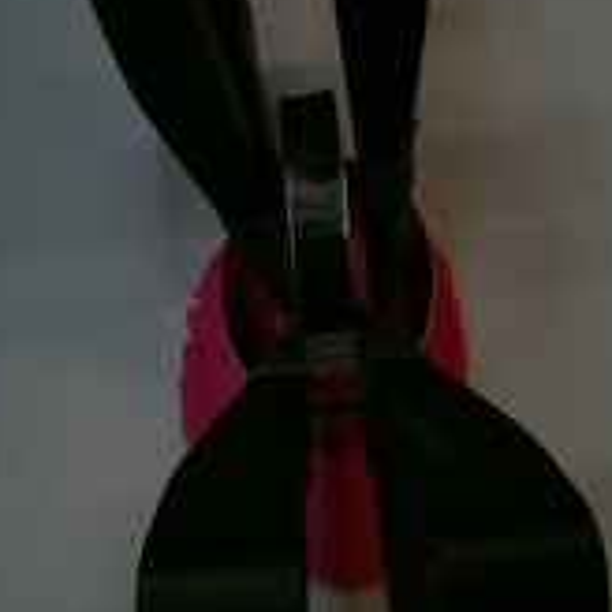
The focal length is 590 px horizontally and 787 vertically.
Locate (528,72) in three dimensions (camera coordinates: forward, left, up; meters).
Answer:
(0.186, -0.072, 0.056)

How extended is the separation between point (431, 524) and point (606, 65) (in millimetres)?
153

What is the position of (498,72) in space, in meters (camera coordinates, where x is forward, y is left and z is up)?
(0.188, -0.062, 0.057)

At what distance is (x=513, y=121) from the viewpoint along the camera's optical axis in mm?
183

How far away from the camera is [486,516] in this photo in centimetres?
7.9

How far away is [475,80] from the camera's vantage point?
0.616 ft

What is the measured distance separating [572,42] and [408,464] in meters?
0.143

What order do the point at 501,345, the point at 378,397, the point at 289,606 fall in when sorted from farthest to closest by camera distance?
1. the point at 501,345
2. the point at 378,397
3. the point at 289,606

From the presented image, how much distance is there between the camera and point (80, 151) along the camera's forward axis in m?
0.202

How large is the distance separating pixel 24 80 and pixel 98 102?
1.20 inches

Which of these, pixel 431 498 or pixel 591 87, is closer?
pixel 431 498

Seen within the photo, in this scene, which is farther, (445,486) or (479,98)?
(479,98)

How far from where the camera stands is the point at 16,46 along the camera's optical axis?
214mm

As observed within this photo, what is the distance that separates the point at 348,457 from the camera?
144mm

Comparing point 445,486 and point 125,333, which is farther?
point 125,333

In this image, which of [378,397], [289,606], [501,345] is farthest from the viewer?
[501,345]

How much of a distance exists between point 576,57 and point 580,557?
150 millimetres

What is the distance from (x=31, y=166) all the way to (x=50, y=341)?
5.0 cm

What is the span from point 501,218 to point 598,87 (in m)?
0.047

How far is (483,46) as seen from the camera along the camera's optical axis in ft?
0.625

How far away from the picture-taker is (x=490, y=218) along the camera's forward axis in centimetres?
17.6

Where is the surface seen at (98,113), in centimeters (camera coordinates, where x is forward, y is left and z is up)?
(20.4, 7.3, 5.1)

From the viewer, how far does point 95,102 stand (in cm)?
20.6
